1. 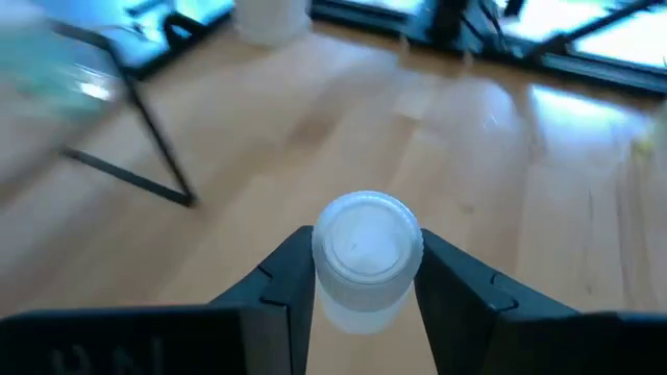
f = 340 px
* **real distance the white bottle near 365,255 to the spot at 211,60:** 0.539 meters
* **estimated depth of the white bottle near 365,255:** 0.092 meters
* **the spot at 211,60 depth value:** 0.534 meters
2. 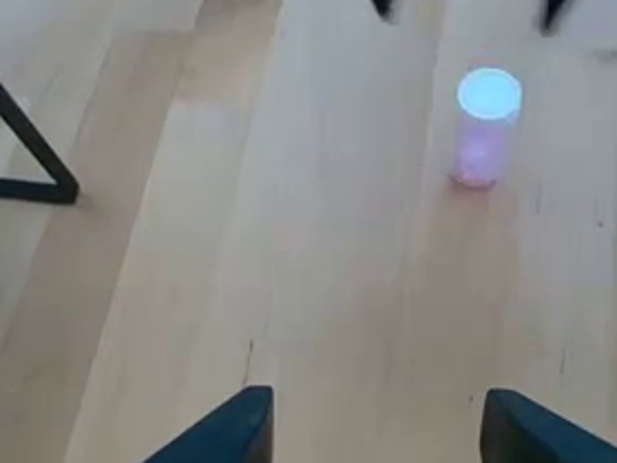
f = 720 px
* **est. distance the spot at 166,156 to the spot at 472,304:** 0.178 meters
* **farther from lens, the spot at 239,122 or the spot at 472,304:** the spot at 239,122
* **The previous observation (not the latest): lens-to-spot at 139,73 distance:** 0.485 meters
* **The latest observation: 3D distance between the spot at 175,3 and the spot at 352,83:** 0.123 meters
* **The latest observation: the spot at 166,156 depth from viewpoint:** 0.389 meters
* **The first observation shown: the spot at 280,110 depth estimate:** 0.457 meters
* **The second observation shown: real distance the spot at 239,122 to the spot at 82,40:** 0.116 meters
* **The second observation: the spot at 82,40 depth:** 0.433 meters
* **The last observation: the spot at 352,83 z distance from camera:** 0.398 meters
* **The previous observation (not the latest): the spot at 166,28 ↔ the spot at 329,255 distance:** 0.617 meters
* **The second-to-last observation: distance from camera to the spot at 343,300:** 0.094 meters
